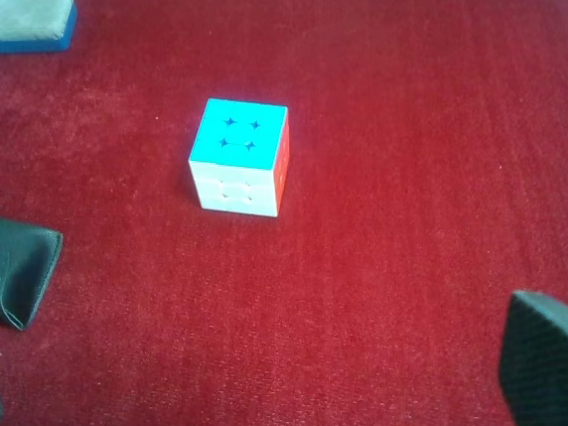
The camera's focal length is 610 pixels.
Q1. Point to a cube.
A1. (239, 158)

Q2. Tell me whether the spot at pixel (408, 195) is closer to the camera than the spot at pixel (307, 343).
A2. nope

